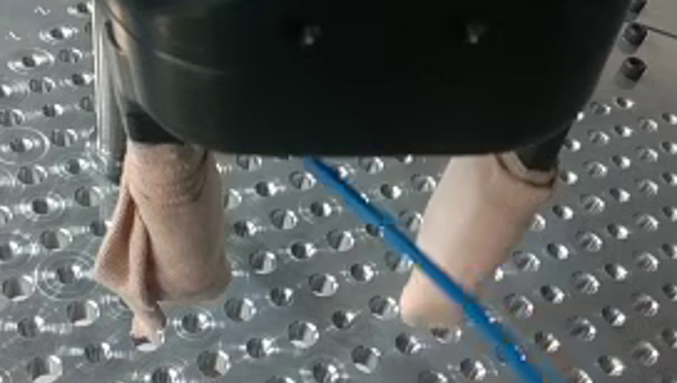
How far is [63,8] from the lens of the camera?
302 mm

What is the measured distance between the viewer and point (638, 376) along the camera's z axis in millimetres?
236

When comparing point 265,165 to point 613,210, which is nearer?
point 265,165

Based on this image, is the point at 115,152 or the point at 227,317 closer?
the point at 227,317

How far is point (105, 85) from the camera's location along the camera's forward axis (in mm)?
223

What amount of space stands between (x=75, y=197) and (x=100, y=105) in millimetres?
31

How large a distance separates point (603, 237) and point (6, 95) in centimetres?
21.7

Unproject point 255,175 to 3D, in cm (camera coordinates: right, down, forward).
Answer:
(-2.9, -0.6, 26.1)

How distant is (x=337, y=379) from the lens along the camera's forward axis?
0.697ft

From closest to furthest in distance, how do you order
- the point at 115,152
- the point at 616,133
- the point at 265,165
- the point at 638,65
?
the point at 115,152 < the point at 265,165 < the point at 616,133 < the point at 638,65

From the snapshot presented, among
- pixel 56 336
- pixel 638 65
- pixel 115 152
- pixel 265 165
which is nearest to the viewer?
pixel 56 336

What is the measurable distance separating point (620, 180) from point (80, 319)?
0.205 meters

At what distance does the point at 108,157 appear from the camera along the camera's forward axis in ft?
0.802

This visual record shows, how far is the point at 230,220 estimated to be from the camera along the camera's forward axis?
245mm

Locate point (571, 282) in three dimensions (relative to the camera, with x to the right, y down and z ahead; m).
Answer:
(0.077, 0.030, 0.257)

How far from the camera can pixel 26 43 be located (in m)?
0.283

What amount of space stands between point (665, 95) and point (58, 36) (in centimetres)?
25.8

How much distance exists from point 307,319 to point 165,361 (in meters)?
0.044

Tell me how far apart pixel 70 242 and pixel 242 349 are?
63mm

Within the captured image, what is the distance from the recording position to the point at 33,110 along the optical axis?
260 millimetres

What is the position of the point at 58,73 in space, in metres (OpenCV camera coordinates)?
(-0.103, -0.044, 0.275)

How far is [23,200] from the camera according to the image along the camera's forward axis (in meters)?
0.233

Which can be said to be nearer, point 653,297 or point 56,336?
point 56,336
